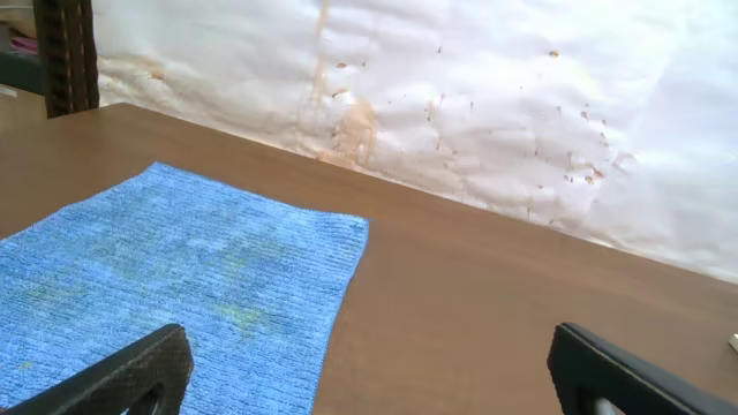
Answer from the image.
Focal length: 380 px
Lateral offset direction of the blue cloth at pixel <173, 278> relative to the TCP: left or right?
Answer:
left
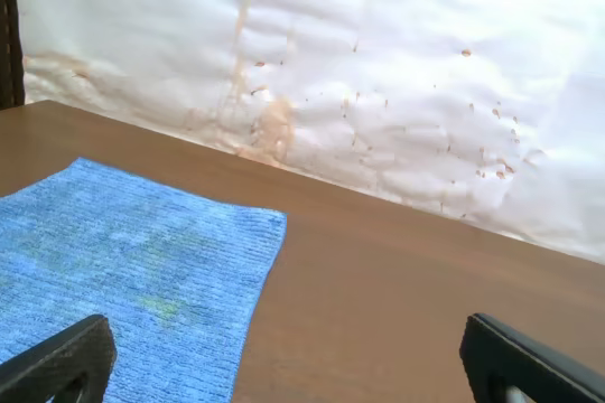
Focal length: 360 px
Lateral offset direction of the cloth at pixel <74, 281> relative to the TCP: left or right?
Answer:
left
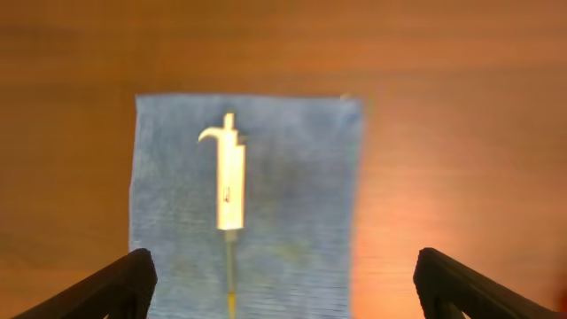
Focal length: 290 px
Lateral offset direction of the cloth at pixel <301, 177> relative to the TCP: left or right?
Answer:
right
